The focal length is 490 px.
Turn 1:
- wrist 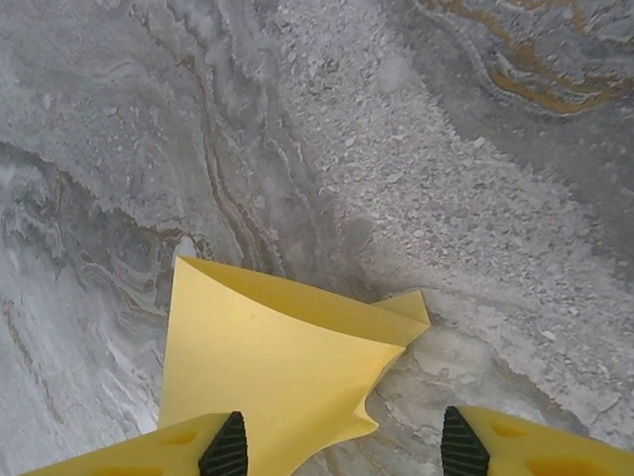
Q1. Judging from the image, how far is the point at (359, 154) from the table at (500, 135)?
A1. About 49mm.

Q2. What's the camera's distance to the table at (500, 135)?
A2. About 139mm.

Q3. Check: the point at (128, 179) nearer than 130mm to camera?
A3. Nope.

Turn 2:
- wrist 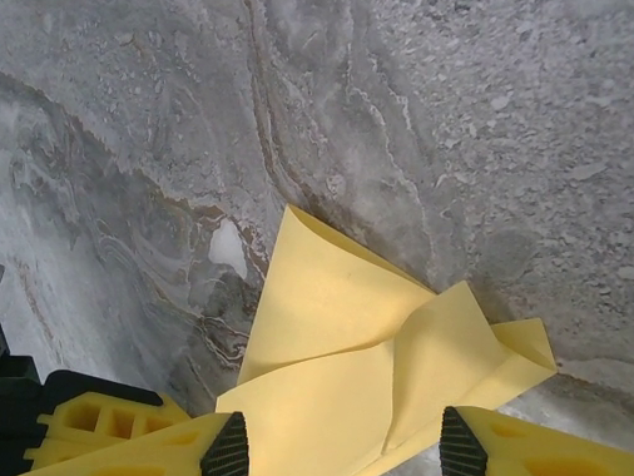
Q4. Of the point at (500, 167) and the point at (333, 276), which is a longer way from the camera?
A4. The point at (333, 276).

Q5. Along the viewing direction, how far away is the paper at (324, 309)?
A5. About 138mm.

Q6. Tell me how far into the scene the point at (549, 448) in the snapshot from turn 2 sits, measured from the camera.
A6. About 69mm.

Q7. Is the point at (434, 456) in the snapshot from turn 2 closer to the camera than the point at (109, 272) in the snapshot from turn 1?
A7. Yep.

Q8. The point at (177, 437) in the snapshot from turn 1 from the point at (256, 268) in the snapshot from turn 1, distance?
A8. About 124mm.

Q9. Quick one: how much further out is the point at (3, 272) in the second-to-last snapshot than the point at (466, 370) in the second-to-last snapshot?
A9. About 227mm.

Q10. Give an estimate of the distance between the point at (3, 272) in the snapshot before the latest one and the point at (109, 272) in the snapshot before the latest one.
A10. About 153mm.

